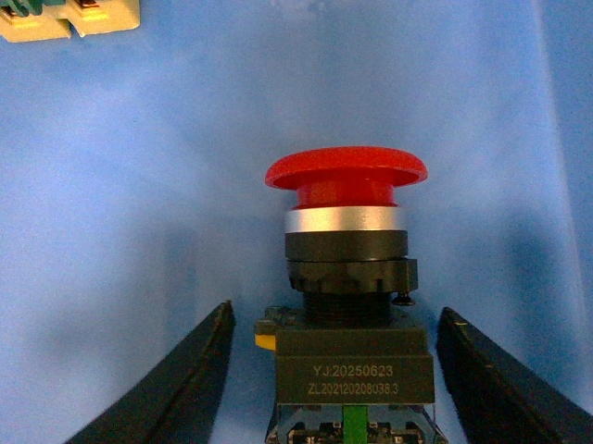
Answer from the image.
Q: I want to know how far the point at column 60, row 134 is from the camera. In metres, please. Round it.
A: 0.12
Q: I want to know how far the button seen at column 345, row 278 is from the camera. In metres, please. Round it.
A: 0.08
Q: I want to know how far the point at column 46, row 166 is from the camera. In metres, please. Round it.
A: 0.12
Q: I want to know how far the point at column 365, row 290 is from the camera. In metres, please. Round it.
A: 0.07
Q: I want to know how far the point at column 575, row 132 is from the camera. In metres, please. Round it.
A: 0.11
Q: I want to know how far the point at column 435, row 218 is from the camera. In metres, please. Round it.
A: 0.11
